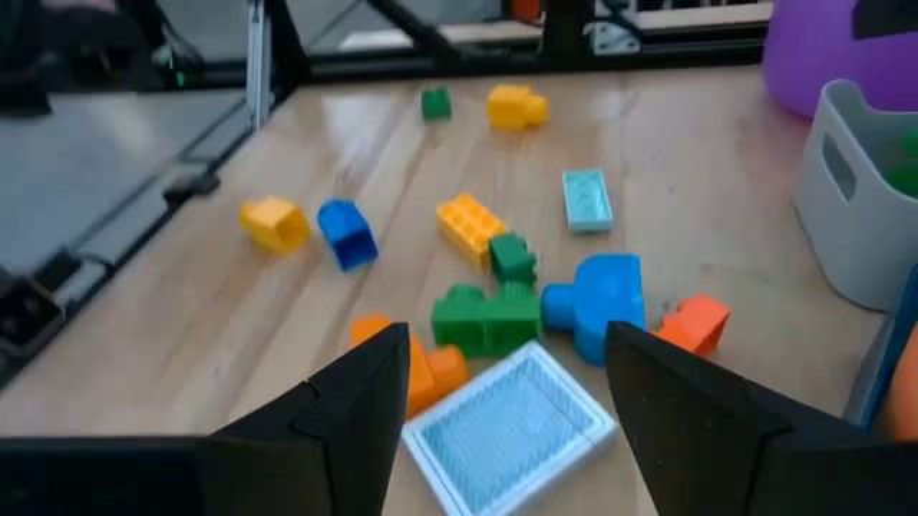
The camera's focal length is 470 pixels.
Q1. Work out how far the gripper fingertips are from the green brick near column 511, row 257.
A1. My estimate: 19.3 cm.

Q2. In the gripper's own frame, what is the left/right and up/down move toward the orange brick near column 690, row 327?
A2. It's 11.1 cm right and 6.4 cm down in the gripper's frame.

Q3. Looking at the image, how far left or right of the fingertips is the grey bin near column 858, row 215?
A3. I'd say 20.4 cm right.

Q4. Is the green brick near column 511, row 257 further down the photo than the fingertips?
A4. No.

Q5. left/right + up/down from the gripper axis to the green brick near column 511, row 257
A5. In the gripper's frame, pointing the fingers straight at the green brick near column 511, row 257 calls for a shift of 2.1 cm right and 4.8 cm down.

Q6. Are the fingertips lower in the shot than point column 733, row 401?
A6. No.

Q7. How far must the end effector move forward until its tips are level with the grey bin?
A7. That'd be 14.6 cm.

